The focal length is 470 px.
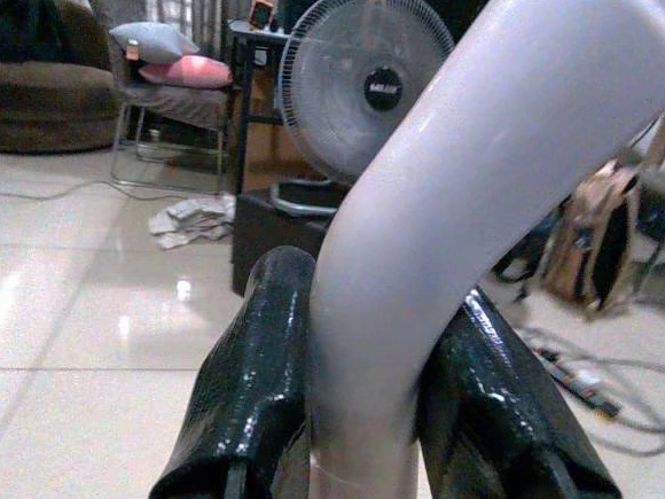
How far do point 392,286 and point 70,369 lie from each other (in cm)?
104.6

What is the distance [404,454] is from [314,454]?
0.050ft

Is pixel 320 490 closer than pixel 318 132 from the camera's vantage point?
Yes

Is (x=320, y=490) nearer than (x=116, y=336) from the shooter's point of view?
Yes

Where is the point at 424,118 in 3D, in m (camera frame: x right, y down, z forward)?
(0.012, -0.017, 0.061)

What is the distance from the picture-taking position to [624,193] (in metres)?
1.35

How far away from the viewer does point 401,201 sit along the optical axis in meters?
0.06

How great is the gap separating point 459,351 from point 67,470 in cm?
89.9

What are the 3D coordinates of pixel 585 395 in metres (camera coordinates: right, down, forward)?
(0.575, 0.331, 1.073)

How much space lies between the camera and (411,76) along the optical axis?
3.332 ft

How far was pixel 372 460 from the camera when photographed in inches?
3.01

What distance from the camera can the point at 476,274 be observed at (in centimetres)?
6.4

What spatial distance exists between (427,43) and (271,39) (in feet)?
1.25

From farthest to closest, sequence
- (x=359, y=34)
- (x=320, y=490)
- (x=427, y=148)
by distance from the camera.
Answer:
(x=359, y=34) > (x=320, y=490) > (x=427, y=148)

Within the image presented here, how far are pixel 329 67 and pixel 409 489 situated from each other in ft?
3.20

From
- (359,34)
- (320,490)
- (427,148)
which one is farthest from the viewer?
(359,34)

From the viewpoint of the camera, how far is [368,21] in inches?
37.75

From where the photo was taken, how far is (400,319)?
6.3cm

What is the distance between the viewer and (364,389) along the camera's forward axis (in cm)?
6.8

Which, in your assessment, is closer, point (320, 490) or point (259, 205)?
point (320, 490)

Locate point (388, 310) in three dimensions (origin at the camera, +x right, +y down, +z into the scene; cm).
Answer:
(0.7, 0.8, 6.2)

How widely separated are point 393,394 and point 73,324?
1.15 metres

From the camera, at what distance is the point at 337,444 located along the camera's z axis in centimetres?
7.6
